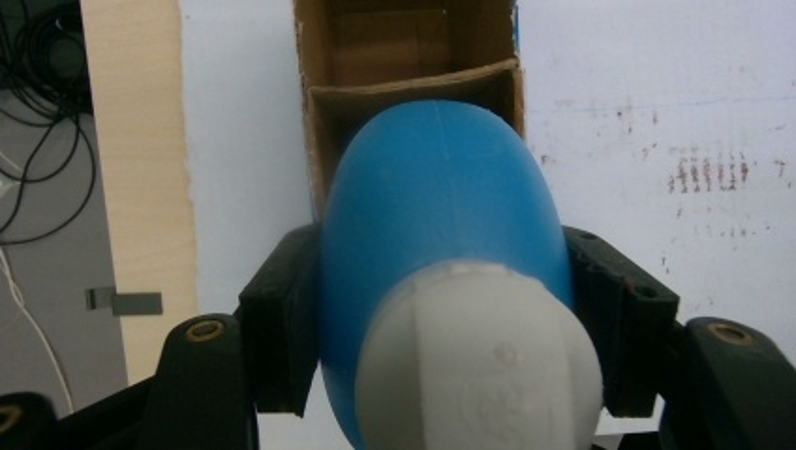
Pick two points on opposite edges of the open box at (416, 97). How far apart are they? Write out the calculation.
True span ~ 9.9 cm
Edge pixels: (303, 108), (521, 87)
Span in the image = sqrt((521 - 303)**2 + (108 - 87)**2) = 219 px
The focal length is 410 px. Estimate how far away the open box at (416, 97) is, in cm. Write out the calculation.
Distance = focal length * true span / span in the image = 410 * 9.9 / 219 = 18.5 cm
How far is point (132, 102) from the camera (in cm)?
35.7
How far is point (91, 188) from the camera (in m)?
1.024
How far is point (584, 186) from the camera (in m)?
0.355
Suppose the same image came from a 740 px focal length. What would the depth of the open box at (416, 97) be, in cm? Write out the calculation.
Distance = focal length * true span / span in the image = 740 * 9.9 / 219 = 33.5 cm
